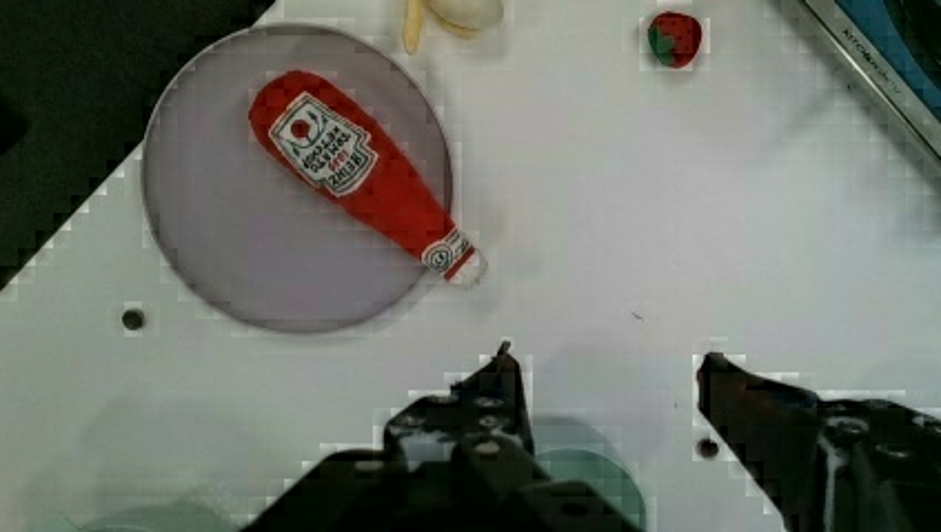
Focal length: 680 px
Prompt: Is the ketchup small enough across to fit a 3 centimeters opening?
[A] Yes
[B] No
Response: [B]

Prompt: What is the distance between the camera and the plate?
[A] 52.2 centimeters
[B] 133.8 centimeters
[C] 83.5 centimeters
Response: [A]

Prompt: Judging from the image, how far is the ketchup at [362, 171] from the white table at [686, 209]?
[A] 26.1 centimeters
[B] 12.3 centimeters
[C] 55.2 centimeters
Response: [A]

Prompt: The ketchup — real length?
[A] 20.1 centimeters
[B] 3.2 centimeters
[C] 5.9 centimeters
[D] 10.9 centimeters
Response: [A]

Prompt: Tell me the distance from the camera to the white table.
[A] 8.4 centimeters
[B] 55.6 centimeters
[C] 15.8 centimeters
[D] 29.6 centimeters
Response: [B]

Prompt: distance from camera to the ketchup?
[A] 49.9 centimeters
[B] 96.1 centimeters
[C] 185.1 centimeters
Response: [A]

